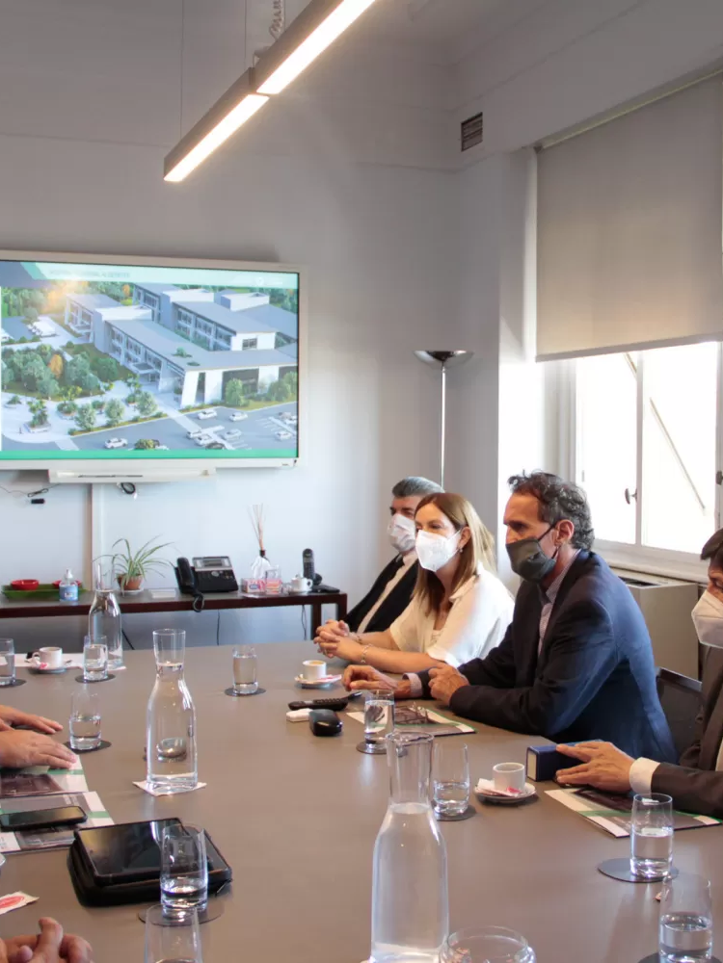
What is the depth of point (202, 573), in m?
5.598
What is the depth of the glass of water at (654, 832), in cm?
177.7
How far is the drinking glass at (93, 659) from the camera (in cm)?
336.5
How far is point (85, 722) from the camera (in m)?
2.543
